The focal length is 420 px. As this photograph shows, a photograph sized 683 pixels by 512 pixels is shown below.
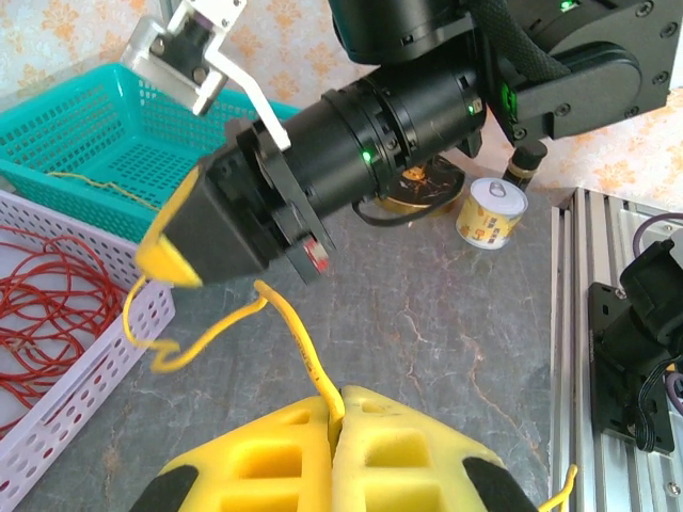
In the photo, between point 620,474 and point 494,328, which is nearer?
point 620,474

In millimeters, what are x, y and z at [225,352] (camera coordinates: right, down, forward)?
(-112, 96, 423)

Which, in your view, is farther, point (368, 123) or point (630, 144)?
point (630, 144)

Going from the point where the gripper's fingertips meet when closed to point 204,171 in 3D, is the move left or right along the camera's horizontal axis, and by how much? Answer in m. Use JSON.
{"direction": "left", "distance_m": 0.064}

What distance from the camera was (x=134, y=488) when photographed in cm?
33.4

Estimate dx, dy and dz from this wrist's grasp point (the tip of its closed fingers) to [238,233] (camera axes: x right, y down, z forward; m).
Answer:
(-0.050, -0.047, 0.114)

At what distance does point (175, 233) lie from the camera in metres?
0.205

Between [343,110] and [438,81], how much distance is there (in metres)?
0.048

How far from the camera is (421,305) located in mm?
486

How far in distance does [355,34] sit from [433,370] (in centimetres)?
33.9

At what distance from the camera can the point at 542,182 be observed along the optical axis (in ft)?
2.273

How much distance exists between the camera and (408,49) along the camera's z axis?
0.592 ft

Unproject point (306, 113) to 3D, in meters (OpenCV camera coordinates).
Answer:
(-0.015, -0.074, 0.216)

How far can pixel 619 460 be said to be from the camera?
1.263ft

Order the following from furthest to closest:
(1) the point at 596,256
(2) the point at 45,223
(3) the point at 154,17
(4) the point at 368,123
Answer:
(1) the point at 596,256 > (2) the point at 45,223 > (4) the point at 368,123 > (3) the point at 154,17

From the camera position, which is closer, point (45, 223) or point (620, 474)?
point (620, 474)

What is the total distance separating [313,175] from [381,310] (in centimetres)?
29.5

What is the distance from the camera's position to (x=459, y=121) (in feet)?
0.691

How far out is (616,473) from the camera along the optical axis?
0.377 metres

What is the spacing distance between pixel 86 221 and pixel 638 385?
1.953 feet

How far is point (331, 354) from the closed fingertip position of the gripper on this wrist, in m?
0.345

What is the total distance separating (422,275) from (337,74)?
39.4cm

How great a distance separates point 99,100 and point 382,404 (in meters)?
0.663

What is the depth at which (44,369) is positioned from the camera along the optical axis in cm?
38.3

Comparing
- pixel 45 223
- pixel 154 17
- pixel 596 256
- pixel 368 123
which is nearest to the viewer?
pixel 154 17

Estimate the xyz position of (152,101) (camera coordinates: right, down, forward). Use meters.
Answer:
(-0.273, -0.230, 0.618)

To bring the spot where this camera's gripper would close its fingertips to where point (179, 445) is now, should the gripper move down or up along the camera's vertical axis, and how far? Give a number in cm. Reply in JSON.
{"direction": "down", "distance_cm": 12.8}
